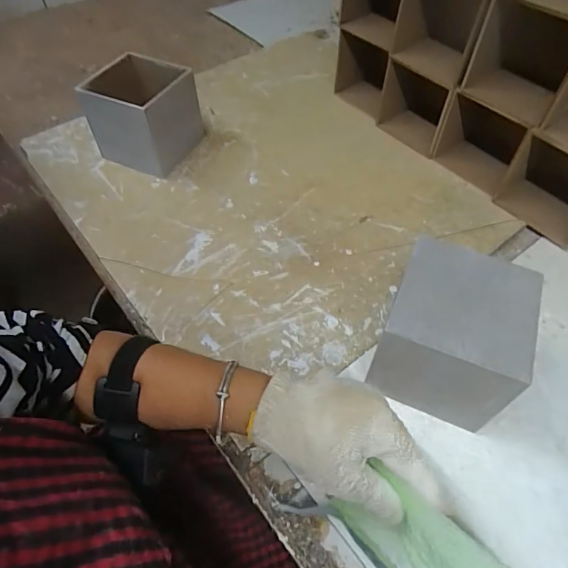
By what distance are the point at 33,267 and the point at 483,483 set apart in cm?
84.4

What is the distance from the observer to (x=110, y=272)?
0.516 meters

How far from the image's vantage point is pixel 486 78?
0.561m

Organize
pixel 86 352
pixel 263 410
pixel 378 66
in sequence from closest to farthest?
pixel 263 410 → pixel 86 352 → pixel 378 66

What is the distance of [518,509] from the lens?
35.1cm

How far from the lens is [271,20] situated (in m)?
0.952

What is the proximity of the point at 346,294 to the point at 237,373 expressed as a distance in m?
0.204

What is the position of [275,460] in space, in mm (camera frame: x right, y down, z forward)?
(-8, 160, 385)

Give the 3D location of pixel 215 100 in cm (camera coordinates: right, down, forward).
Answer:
(-12.0, -32.2, 74.9)

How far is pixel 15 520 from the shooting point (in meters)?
0.216

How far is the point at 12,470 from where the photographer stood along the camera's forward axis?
23.9 centimetres

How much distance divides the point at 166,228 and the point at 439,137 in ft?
1.331

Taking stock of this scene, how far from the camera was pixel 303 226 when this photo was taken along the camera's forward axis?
0.558m

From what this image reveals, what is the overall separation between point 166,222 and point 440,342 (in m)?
0.386

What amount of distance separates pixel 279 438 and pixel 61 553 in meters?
0.138

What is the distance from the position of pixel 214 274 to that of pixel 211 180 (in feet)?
0.579

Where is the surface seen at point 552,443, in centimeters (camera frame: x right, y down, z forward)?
(24.2, 14.4, 38.4)

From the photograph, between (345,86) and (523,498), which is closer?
(523,498)

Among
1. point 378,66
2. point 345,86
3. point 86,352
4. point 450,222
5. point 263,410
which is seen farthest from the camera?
point 345,86

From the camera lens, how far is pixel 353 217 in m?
0.565

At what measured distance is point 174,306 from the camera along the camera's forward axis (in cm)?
48.1

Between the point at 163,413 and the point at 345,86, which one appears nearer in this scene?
the point at 163,413
